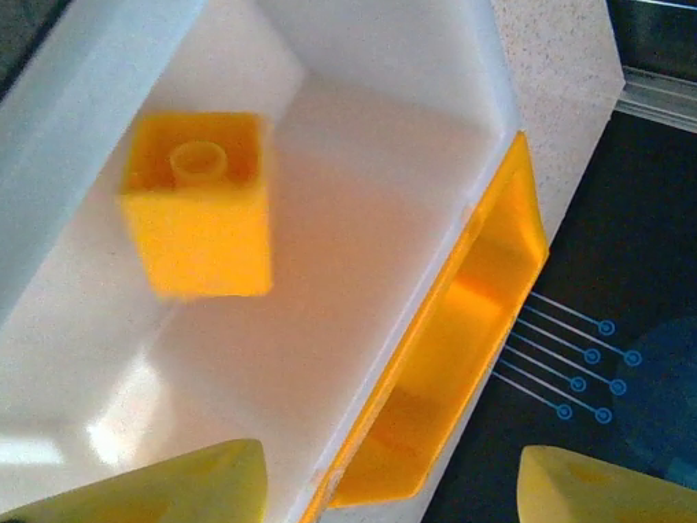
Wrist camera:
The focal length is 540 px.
> Does the camera see the surface at (516, 347) at a greater distance than the white bin near (398, 69)? Answer in JSON.
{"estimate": true}
> Farther one, the surface at (394, 228) or the surface at (276, 158)? Answer in JSON.
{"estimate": "surface at (276, 158)"}
> Estimate the distance that separates the white bin near (398, 69) and the surface at (202, 390). Answer in m. Answer in JSON.
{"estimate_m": 0.114}
> How far is the surface at (369, 205) from where the picture was taken? Answer in m. Answer in JSON.
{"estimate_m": 0.168}
> The surface at (431, 262): more than 0.099 m from the lens or not? Answer in JSON.
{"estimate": true}
> At what distance from the camera does the surface at (202, 390) appear? Answer in m. Answer in JSON.
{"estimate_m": 0.172}
> Measure the surface at (394, 228) to the surface at (516, 347), straight line. Answer in m. Answer in JSON.
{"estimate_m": 0.530}
